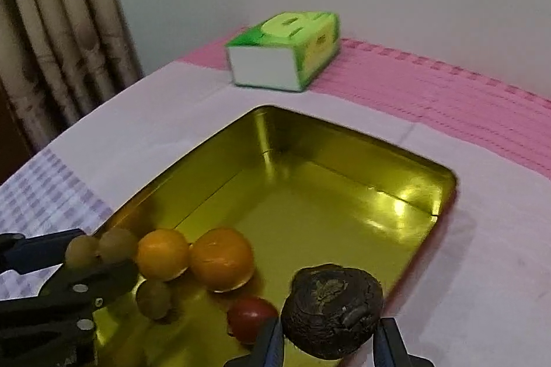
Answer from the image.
Would a coin placed midway between the small orange at (162,255) and the dark wrinkled fruit at (331,313) be on the left of the dark wrinkled fruit at (331,313) in the photo?
Answer: yes
With a dark bar growing down from the image's top, would the dark wrinkled fruit at (331,313) stay uncovered longer than the small orange at (162,255)?
Answer: yes
Trimming the image upward from its lower edge, which of the dark wrinkled fruit at (331,313) or the small orange at (162,255) is the last to be trimmed off?
Answer: the small orange
In image terms, which way, left or right, should the gripper shift to go from the dark wrinkled fruit at (331,313) over to the small orange at (162,255)?
Answer: left
